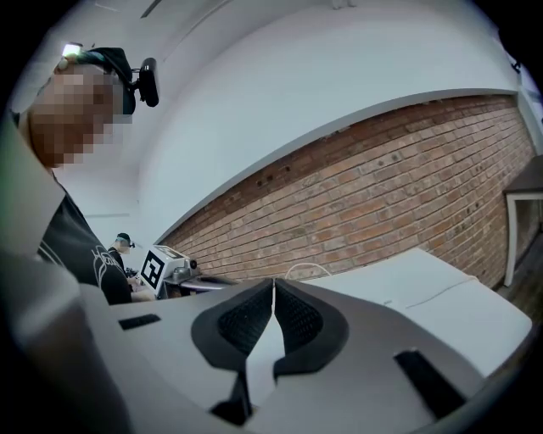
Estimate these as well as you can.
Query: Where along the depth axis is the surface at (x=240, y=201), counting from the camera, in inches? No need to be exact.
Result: Approx. 34 inches
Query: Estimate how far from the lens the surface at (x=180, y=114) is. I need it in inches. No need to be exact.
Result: Approx. 41 inches
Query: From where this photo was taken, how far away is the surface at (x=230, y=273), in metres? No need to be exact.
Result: Approx. 0.93 metres
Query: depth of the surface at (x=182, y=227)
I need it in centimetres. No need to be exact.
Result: Approx. 123 centimetres
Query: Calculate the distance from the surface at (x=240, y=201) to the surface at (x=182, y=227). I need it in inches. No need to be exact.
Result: Approx. 34 inches
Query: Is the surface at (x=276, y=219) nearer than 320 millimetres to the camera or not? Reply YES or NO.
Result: NO
